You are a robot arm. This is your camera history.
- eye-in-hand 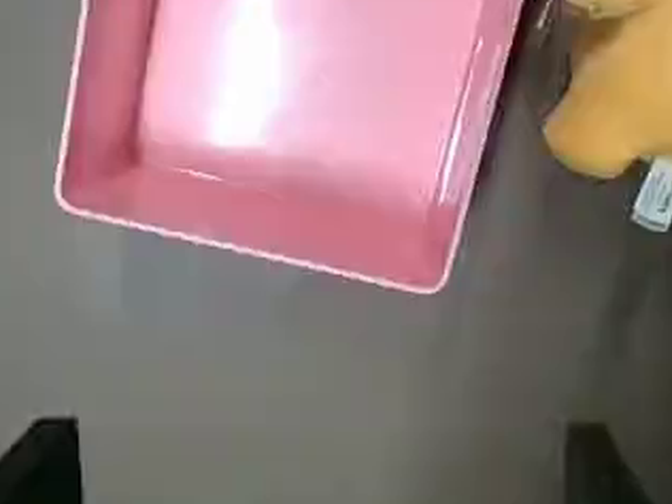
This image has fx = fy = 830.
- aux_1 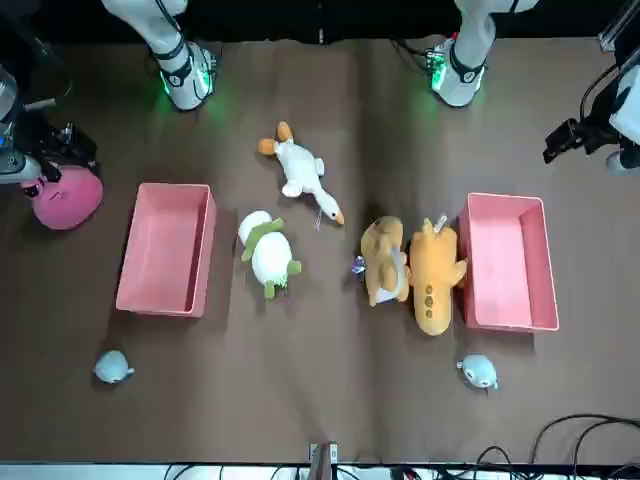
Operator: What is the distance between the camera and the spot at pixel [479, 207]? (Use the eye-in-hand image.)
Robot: 58.4cm.
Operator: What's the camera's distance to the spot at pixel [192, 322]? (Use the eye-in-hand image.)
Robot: The camera is 62.8cm from the spot at pixel [192, 322].
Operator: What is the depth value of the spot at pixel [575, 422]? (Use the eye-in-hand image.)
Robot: About 63.5cm.
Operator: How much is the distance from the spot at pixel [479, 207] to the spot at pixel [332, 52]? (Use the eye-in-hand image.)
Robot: It's about 15.1cm.
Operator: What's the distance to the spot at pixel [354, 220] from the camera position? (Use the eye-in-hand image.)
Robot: That's 57.7cm.
